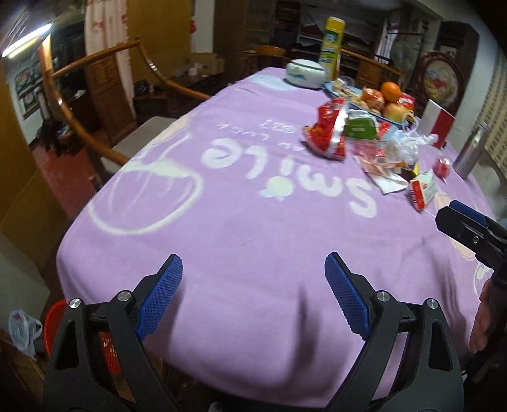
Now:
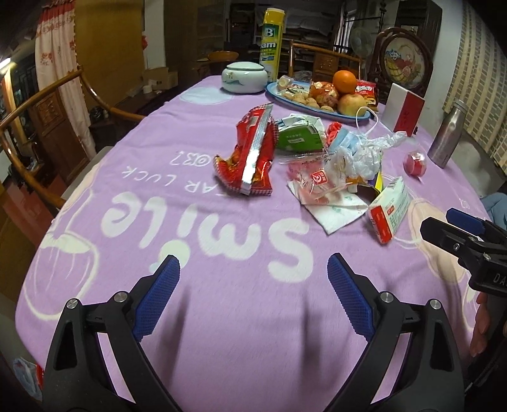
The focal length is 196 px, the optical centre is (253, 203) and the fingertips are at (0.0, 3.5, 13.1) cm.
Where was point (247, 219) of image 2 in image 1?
[331, 172]
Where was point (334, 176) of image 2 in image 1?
[386, 158]
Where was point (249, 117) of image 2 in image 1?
[331, 103]
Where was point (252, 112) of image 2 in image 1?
[334, 100]
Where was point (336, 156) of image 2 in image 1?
[388, 144]
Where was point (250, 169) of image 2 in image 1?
[334, 139]
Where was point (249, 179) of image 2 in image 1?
[334, 146]
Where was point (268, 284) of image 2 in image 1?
[350, 214]
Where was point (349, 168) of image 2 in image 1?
[397, 153]
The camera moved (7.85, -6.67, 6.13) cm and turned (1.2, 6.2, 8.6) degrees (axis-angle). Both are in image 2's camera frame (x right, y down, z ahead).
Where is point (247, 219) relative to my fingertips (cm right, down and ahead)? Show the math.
In image 1: (331, 172)
Lens distortion: too large to triangulate
Estimated depth ≈ 20.4 cm
Right of the camera = (x - centre x) · depth / focal length = (247 - 253) · 20.4 / 196 = -0.6 cm
Down from the camera = (y - centre y) · depth / focal length = (219 - 203) · 20.4 / 196 = 1.7 cm
Offset = (right, down, depth) - fingertips = (-0.6, 1.7, 20.4) - (0.0, 3.5, 13.1) = (-0.6, -1.8, 7.3) cm
Would closing now pinch that exact spot? no
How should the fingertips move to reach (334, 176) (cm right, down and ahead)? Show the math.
In image 1: (386, 158)
Lens distortion: too large to triangulate
Estimated depth ≈ 20.2 cm
Right of the camera ≈ 8.9 cm
Down from the camera ≈ -2.9 cm
Offset = (right, down, depth) - fingertips = (8.9, -2.9, 20.2) - (0.0, 3.5, 13.1) = (8.9, -6.4, 7.1) cm
Would closing now pinch that exact spot? no
